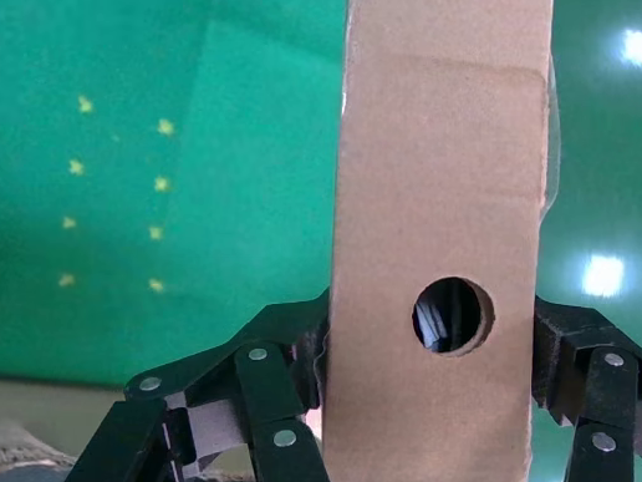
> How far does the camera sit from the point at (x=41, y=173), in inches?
19.8
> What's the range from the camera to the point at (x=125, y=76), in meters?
0.521
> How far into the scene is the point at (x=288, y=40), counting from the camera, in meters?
0.555
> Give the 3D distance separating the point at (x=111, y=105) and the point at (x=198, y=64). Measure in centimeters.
8.6
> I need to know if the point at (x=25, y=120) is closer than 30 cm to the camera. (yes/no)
no
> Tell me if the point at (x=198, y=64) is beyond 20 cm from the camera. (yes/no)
yes
